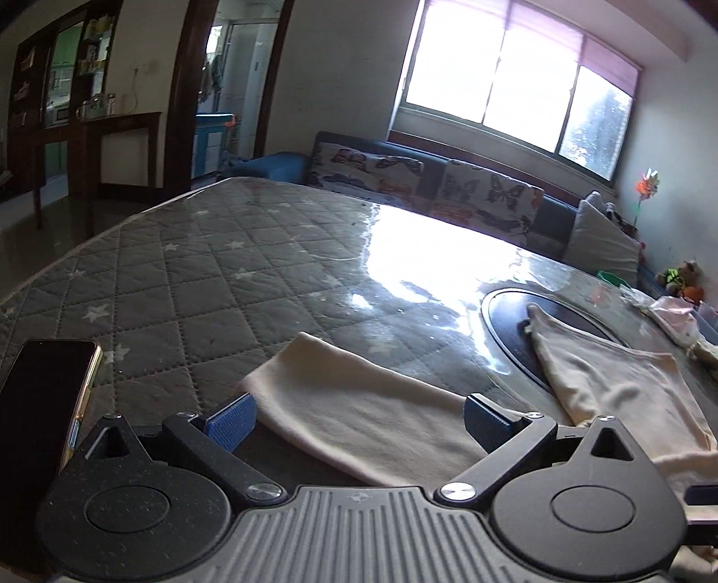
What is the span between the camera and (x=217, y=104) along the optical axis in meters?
3.21

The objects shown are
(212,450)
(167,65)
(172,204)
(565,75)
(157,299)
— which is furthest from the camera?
(565,75)

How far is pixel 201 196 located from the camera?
0.50 meters

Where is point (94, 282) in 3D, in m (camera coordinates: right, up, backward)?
(-0.258, 0.031, -0.246)

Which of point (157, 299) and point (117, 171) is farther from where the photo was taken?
point (117, 171)

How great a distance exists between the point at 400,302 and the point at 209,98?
163.01 inches

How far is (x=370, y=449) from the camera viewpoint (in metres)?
0.18

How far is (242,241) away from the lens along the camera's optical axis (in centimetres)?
37.4

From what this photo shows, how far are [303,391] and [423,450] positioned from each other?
81 millimetres

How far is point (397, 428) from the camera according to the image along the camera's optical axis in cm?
19.3

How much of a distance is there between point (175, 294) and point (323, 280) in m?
0.15

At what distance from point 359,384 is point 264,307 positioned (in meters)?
0.12

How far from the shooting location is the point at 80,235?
5.306ft

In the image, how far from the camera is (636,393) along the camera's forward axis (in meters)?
0.28

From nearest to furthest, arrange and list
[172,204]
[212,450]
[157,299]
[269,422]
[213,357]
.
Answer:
1. [212,450]
2. [269,422]
3. [213,357]
4. [157,299]
5. [172,204]

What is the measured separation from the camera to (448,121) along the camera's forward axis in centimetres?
223.9

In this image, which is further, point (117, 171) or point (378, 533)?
point (117, 171)

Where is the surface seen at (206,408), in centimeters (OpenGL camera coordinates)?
(-9.2, -5.6, -17.9)

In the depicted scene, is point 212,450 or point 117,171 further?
point 117,171

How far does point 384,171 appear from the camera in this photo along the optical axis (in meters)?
1.74

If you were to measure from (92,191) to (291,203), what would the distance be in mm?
2879

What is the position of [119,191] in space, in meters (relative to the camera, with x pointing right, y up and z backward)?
(-2.102, 1.072, -2.194)

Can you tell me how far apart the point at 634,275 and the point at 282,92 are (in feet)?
8.48
